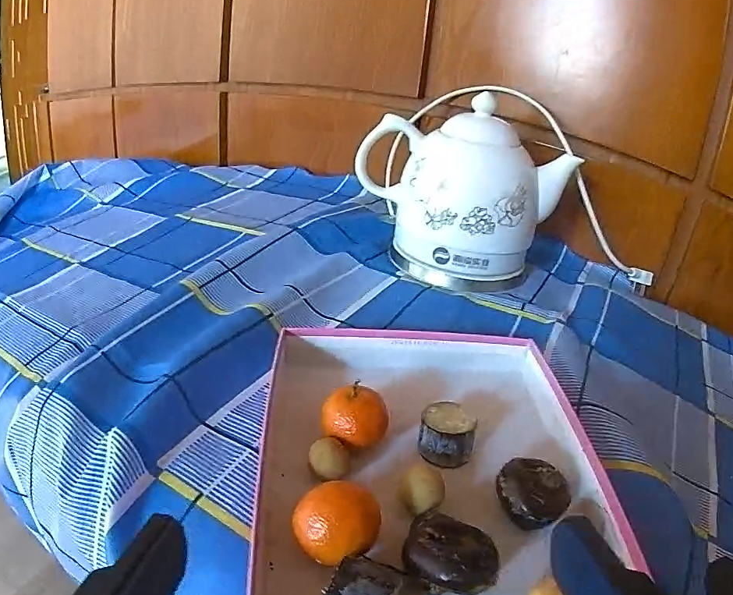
**the depth at point (263,76)?
(1) 49 centimetres (2) 75 centimetres**
2

**How much depth separates point (614,572) from point (327,306)?
(1) 59 centimetres (2) 35 centimetres (3) 98 centimetres (4) 21 centimetres**
2

**Between point (5,490) and point (263,76), how far is it?
(1) 71 centimetres (2) 36 centimetres**
1

**point (263,120) further than 100 centimetres from cam
(1) No (2) Yes**
1

